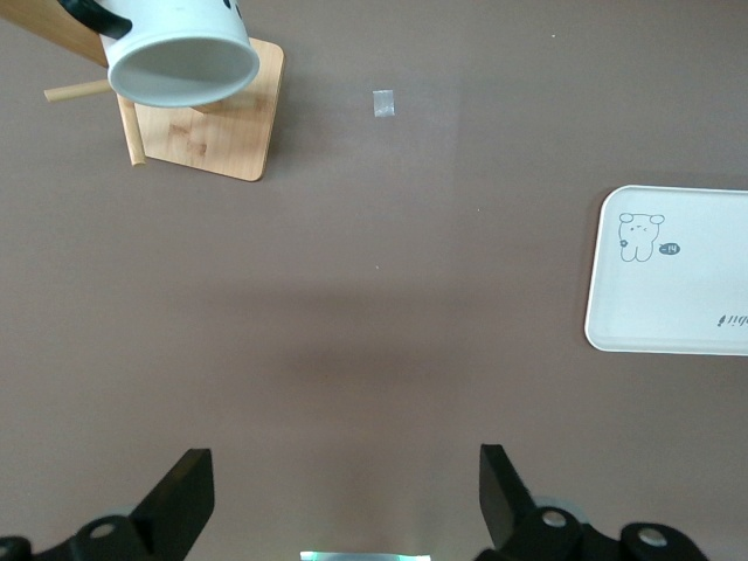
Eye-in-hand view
Operator: Robot, how far up or down in your own frame do you need to shift to line up with the cup?
Robot: Up 0.216 meters
Operator: How much lateral travel brings the tool tip in line with the cup?
Robot: Left 0.135 meters
Operator: fingertips to the cup, forward component along the tool axis only?
Robot: 0.180 meters
